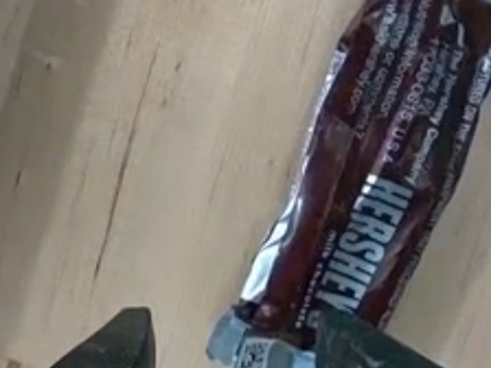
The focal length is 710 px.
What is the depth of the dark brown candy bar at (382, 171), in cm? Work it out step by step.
Actual size ≈ 2.6 cm
Opposite edges: (307, 141), (447, 197)
Apparent size = √((447 − 307)² + (197 − 141)²) = 151 px
Depth = focal length × actual size ÷ apparent size = 710 × 2.6 ÷ 151 = 12.2 cm
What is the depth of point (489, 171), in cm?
13.3
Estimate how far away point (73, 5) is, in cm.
14.1
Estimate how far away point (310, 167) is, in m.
0.127
